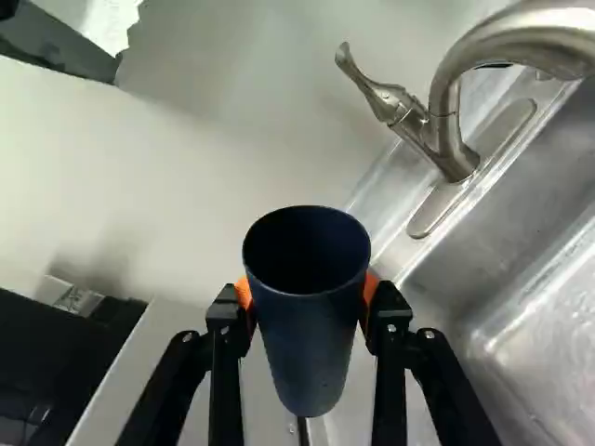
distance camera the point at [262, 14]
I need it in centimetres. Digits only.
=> 32
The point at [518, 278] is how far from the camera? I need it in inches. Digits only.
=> 15
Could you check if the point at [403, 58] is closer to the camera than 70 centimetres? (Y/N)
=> Y.
